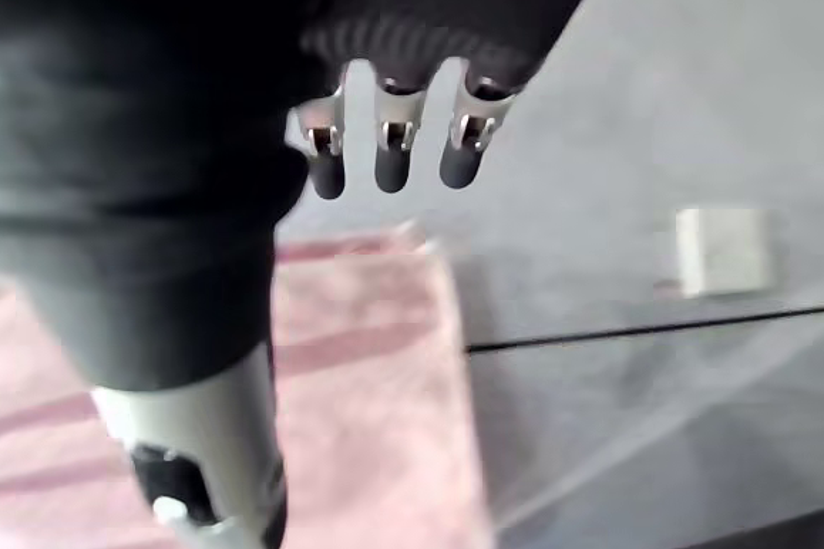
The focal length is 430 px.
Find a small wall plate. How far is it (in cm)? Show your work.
Position in the image: (723, 251)
Opposite edges: (720, 204), (727, 295)
Size in the image = √((727 − 720)² + (295 − 204)²) = 91 px
Real size ≈ 9.7 cm
Depth = focal length × real size / size in the image = 430 × 9.7 / 91 = 45.8 cm
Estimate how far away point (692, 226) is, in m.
0.449
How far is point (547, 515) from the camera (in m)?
0.400
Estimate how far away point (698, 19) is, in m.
0.472
